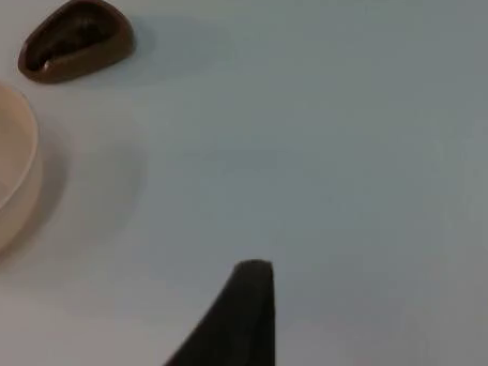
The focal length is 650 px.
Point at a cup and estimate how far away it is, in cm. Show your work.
Position in the image: (94, 59)
Opposite edges: (18, 63), (125, 17)
Size in pixels = √((125 - 18)² + (63 - 17)²) = 116 px
Physical size ≈ 9.1 cm
Distance from the camera = focal length × physical size / size in pixels = 650 × 9.1 / 116 = 51.0 cm
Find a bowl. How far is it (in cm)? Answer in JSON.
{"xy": [3, 174], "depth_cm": 47.6}
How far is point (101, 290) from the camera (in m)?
0.414
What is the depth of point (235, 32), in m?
0.570
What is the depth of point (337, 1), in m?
0.594
